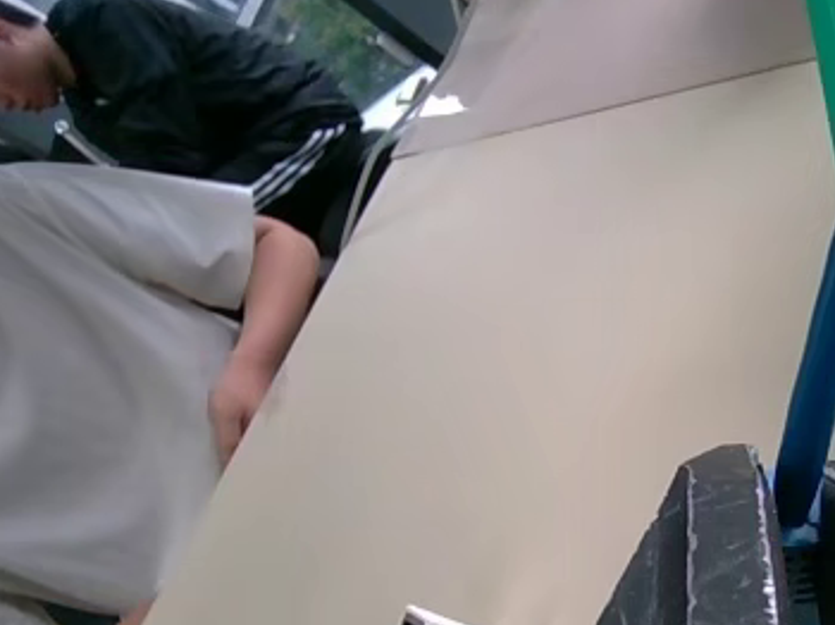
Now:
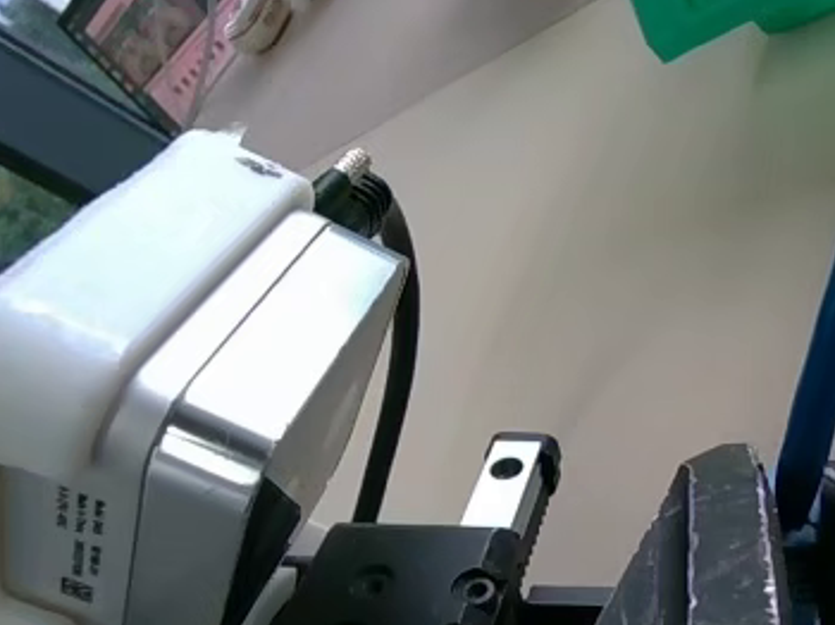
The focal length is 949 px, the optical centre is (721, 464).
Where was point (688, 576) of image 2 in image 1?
on the gripper
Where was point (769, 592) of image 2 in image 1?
on the gripper
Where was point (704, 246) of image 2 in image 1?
out of view
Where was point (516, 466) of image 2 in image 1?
out of view
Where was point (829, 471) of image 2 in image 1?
on the gripper
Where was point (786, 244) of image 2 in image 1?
out of view
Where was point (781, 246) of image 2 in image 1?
out of view
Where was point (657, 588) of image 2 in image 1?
on the gripper
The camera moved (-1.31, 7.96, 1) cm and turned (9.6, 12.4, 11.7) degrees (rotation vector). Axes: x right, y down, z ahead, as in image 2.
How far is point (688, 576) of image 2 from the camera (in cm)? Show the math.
Match in image 1: it moves with the camera, so can't triangulate
Depth ≈ 7.4 cm
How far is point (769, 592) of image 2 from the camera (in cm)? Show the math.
Match in image 1: it moves with the camera, so can't triangulate
Depth ≈ 7.2 cm
